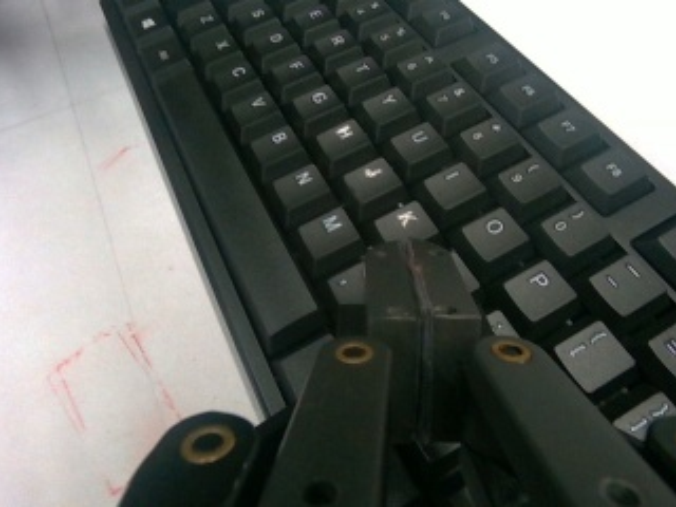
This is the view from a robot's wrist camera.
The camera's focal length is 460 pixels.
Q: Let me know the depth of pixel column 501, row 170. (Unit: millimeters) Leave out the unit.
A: 133
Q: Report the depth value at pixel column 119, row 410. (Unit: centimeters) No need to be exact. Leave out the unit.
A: 13
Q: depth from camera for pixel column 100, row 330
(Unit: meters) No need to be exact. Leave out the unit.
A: 0.14
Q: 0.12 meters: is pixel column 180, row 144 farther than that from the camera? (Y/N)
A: Y
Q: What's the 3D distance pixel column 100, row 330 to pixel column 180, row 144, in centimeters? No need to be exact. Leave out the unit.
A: 6
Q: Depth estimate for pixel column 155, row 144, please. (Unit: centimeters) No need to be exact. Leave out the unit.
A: 18
